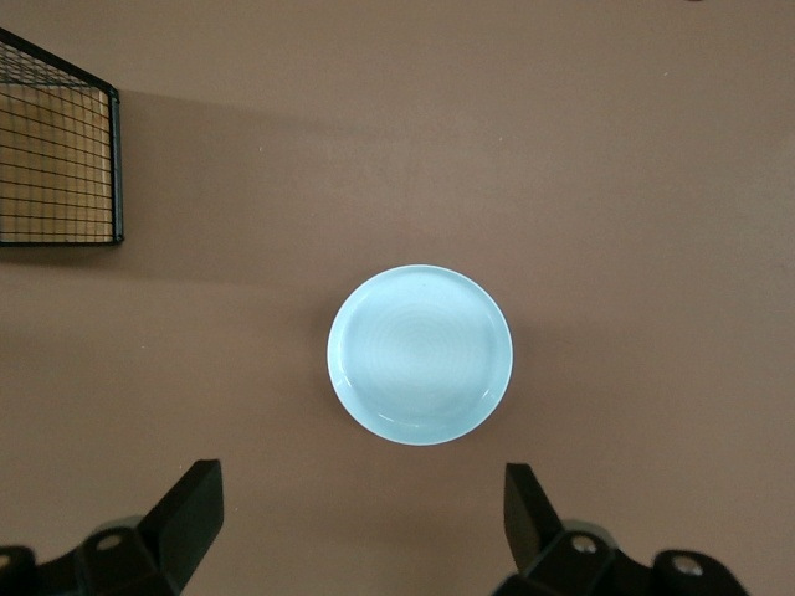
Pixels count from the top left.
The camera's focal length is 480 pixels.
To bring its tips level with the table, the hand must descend 33.3 centimetres.
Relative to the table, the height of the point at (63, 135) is 2.2 centimetres.
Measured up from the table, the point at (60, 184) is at 2.2 centimetres.
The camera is 48.6 centimetres above the table.
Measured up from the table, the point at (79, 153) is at 1.9 centimetres.
